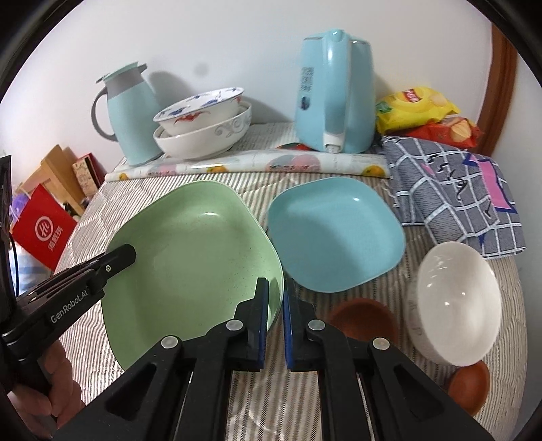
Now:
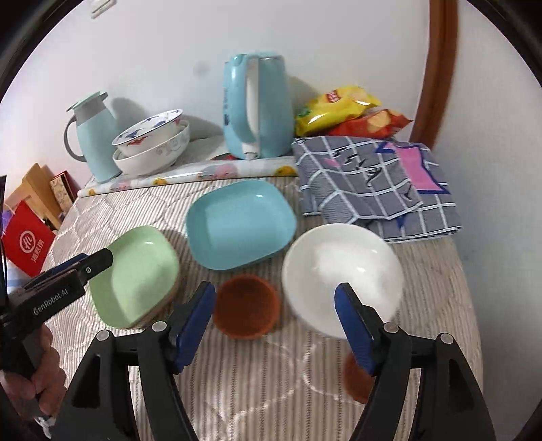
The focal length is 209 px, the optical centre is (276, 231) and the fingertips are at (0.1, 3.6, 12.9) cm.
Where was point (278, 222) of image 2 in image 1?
[383, 232]
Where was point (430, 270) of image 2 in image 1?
[501, 289]
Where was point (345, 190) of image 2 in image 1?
[449, 203]
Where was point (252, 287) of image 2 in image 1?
[368, 313]
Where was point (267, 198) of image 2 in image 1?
[365, 201]
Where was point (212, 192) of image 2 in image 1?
[297, 188]
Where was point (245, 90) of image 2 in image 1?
[345, 71]
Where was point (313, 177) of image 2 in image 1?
[418, 185]
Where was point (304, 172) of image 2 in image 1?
[402, 177]
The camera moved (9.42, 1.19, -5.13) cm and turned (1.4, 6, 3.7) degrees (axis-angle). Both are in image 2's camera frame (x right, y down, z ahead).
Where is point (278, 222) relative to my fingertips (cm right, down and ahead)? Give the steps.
Match in image 1: (383, 232)
Lens distortion: too large to triangulate
Estimated depth ≈ 28.7 cm
Right of the camera = (x − centre x) × depth ÷ focal length = (278 − 276) × 28.7 ÷ 209 = 0.3 cm
Down from the camera = (y − centre y) × depth ÷ focal length = (222 − 231) × 28.7 ÷ 209 = -1.2 cm
From the fingertips = (right, down, depth) − fingertips = (0.3, -1.2, 28.7) − (0.1, 3.6, 12.9) = (0.2, -4.8, 15.8) cm
If I closed now, would that point be between the fingertips? no
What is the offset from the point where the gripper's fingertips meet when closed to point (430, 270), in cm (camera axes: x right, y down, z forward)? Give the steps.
Match in image 1: (501, 289)
Lens distortion: too large to triangulate
Estimated depth ≈ 24.1 cm
Right of the camera ≈ 22.7 cm
Down from the camera ≈ 5.7 cm
From the fingertips = (right, down, depth) − fingertips = (22.7, 5.7, 24.1) − (0.1, 3.6, 12.9) = (22.6, 2.1, 11.2) cm
If I closed now, would that point be between the fingertips? no
